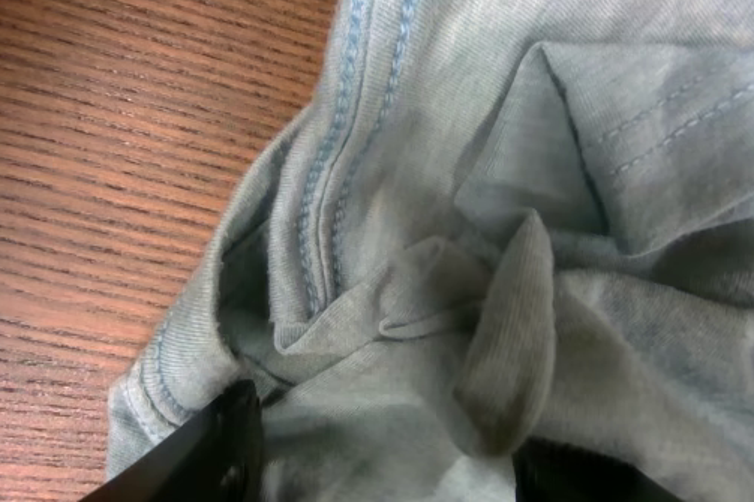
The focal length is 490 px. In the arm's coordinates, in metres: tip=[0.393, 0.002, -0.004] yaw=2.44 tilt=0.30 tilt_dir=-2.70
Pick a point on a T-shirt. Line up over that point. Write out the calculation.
T-shirt: pixel (628, 188)
Where the gripper would land: (384, 405)
Offset right in the image ≈ 0.040 m
Offset up in the image ≈ 0.044 m
Image right, in the arm's axes = (cos(yaw), sin(yaw)) = (cos(2.44), sin(2.44)) = (-0.764, 0.645)
Image up, in the arm's axes = (-sin(yaw), cos(yaw)) = (-0.645, -0.764)
Move = offset right × image right + offset up × image up = 0.040 × (-0.764, 0.645) + 0.044 × (-0.645, -0.764) = (-0.059, -0.008) m
Goal = tip + move = (0.393, 0.002) + (-0.059, -0.008) = (0.334, -0.006) m
Distance to move = √((-0.059)² + (-0.008)²) = 0.060 m
Lined up before the move (within 0.02 m)? 0.060 ≥ 0.02, so no
